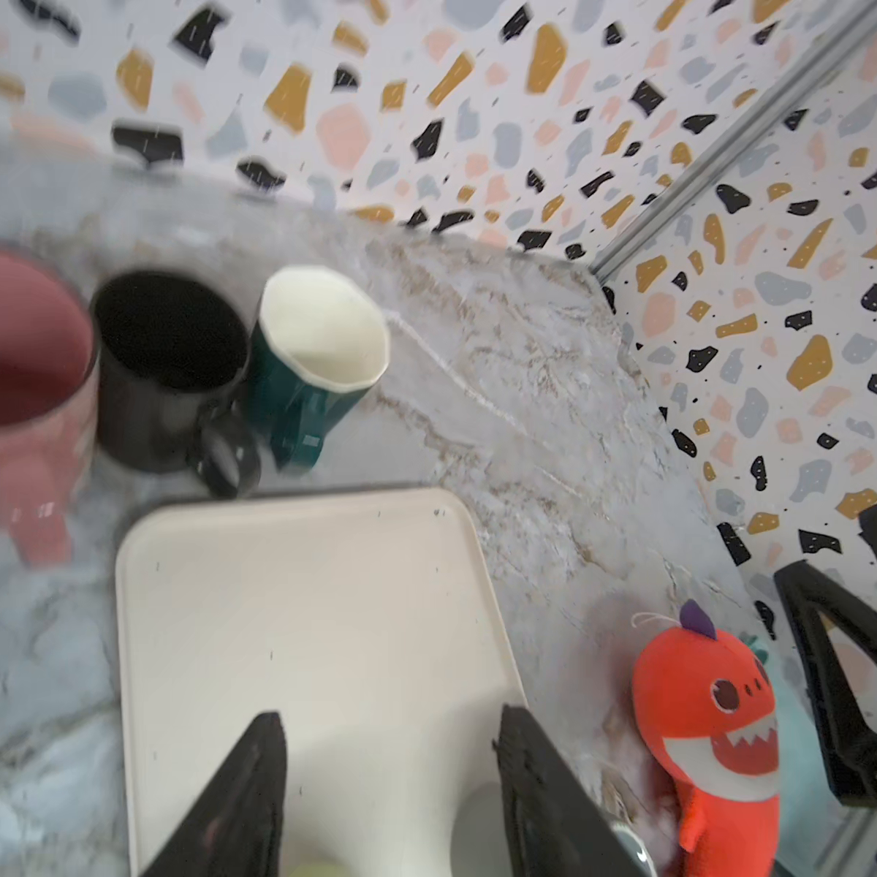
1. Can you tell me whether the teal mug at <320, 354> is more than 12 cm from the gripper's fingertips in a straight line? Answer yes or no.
Yes
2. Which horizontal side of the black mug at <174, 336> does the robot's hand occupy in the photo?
Right
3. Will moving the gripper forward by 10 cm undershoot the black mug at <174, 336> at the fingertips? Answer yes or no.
Yes
